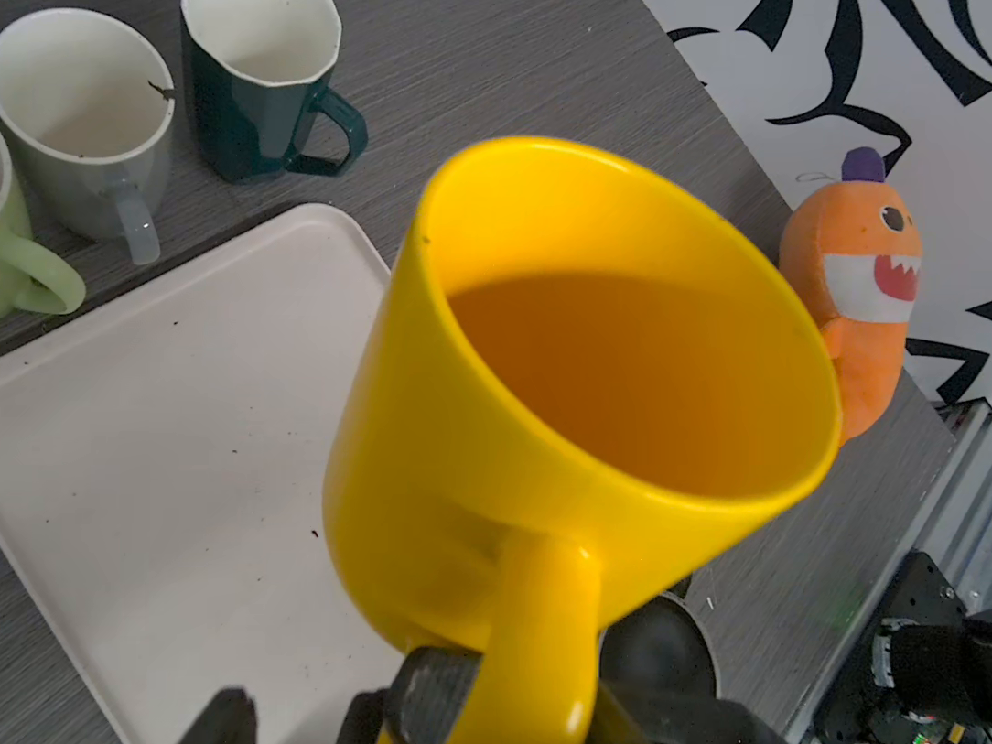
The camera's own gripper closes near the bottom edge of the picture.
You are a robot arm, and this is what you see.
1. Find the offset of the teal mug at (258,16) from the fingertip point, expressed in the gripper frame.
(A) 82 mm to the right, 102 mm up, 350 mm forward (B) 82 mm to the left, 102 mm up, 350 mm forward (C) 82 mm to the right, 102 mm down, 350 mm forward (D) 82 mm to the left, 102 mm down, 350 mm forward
(B) 82 mm to the left, 102 mm up, 350 mm forward
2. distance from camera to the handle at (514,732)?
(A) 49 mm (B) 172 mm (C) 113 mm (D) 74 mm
(D) 74 mm
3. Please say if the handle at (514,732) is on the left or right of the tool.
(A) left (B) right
(B) right
